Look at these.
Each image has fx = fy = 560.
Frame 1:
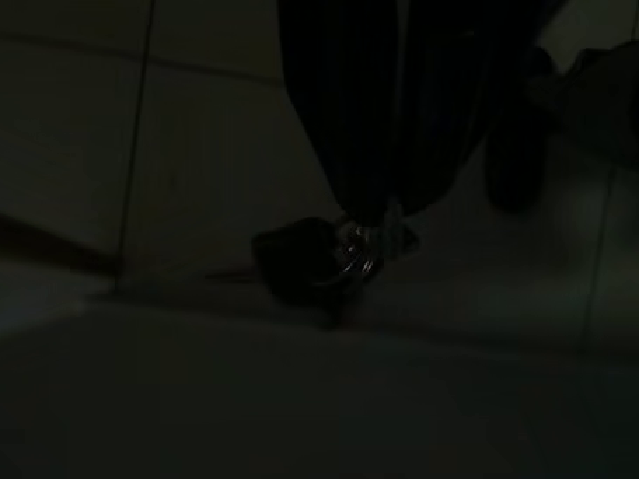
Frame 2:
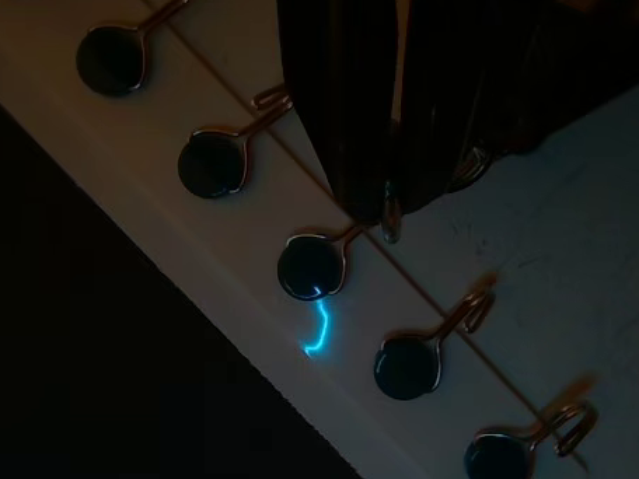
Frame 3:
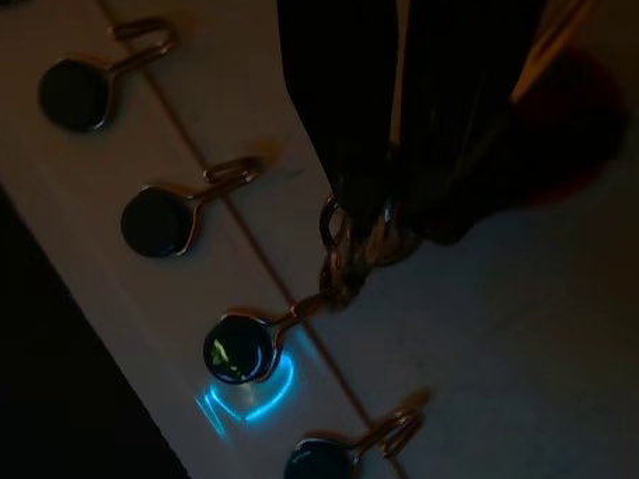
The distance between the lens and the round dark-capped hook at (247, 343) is 6 inches.
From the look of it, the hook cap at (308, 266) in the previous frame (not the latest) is 7 inches from the camera.
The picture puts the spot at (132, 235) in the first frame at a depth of 27 inches.
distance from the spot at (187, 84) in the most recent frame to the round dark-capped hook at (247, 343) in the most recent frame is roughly 3 inches
